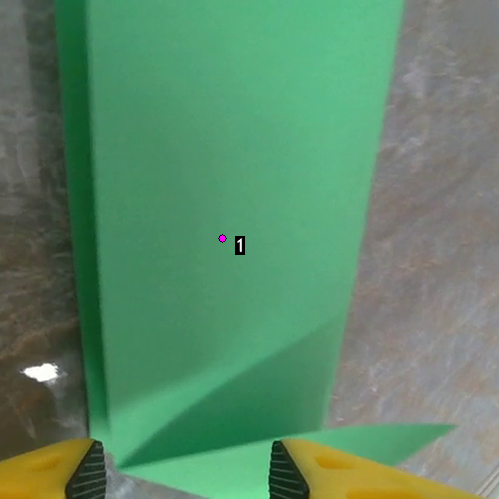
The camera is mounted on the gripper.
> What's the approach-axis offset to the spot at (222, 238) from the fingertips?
about 3.1 cm
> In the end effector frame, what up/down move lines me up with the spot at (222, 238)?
3.6 cm up
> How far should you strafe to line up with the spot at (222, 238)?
0.8 cm to the right
